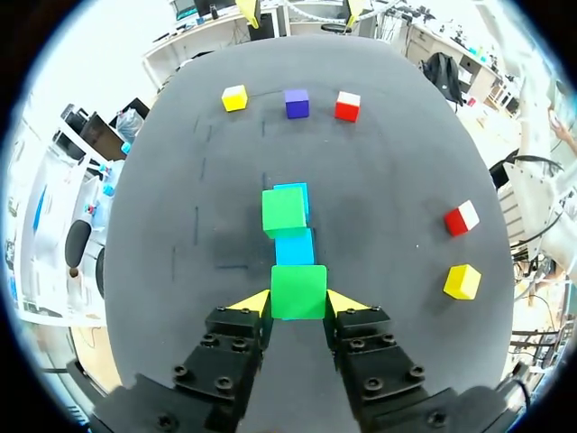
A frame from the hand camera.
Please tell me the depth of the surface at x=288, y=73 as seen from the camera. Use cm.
approximately 28.3 cm

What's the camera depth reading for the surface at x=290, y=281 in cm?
approximately 9.4 cm

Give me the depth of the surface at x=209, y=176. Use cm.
approximately 21.6 cm

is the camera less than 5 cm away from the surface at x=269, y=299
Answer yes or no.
no

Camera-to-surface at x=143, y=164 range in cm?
approximately 23.9 cm

